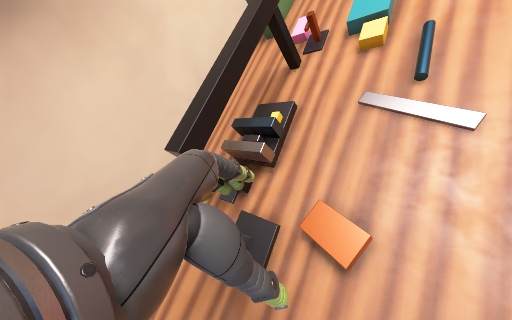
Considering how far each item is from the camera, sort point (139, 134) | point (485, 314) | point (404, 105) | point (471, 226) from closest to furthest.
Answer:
point (485, 314) < point (471, 226) < point (404, 105) < point (139, 134)

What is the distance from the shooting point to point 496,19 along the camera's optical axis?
331 mm

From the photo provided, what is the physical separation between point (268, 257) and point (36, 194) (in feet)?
2.747

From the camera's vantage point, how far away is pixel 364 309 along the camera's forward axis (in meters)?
0.255

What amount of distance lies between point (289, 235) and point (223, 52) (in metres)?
0.381

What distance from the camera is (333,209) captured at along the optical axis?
305 millimetres

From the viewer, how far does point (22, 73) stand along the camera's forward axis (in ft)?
1.961

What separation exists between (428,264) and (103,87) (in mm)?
1063

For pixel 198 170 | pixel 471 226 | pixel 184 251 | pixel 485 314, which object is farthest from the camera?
pixel 471 226

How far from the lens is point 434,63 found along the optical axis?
0.354 metres

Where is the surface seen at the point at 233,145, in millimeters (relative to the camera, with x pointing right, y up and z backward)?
(-53, 34, -446)

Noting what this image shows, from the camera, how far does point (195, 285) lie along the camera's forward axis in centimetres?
41.5

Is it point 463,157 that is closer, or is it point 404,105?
point 463,157

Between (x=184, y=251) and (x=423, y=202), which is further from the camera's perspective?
(x=423, y=202)

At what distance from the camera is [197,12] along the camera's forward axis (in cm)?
101.5

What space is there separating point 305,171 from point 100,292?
37.6cm

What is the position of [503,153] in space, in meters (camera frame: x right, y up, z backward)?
(0.329, 0.009, -0.251)

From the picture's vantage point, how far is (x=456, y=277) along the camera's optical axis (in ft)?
0.737

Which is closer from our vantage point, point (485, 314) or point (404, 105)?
point (485, 314)

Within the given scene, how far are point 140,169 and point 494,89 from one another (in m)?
1.101

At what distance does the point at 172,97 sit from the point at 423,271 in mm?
1072

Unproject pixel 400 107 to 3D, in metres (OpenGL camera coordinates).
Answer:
(0.263, 0.095, -0.343)

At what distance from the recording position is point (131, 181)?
0.867 meters
